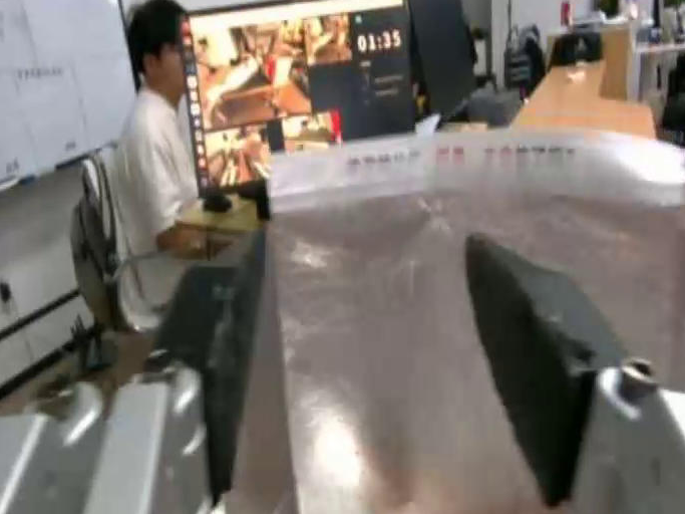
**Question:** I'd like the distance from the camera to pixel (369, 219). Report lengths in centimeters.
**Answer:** 36.9 centimeters

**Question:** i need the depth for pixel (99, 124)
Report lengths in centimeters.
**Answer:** 274.5 centimeters

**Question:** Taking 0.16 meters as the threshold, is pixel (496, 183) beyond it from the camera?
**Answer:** yep

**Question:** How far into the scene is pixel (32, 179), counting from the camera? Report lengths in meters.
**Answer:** 2.413 meters

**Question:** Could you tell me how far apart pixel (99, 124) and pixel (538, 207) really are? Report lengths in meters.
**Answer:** 2.896 meters

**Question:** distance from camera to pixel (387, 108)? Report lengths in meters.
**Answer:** 1.400 meters

